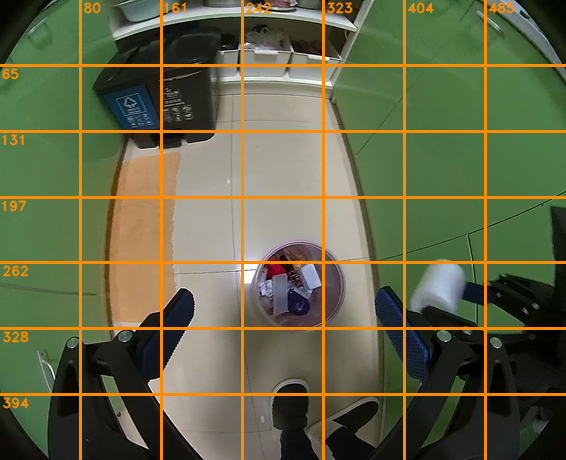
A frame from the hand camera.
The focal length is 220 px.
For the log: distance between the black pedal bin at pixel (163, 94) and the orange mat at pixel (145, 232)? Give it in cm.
45.2 cm
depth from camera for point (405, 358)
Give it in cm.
7.1 cm
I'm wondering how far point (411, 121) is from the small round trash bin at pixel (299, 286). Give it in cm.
54.4 cm
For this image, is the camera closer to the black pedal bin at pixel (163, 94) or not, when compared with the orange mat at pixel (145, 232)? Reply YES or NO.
YES
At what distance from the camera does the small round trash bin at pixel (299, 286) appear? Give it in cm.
59.0 cm
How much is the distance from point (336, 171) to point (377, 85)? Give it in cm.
37.0 cm
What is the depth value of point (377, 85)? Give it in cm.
53.4 cm
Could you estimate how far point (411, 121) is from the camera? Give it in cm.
43.6 cm
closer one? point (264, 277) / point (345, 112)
point (264, 277)
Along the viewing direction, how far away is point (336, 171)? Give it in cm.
80.6 cm
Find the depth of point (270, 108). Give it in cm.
84.7 cm
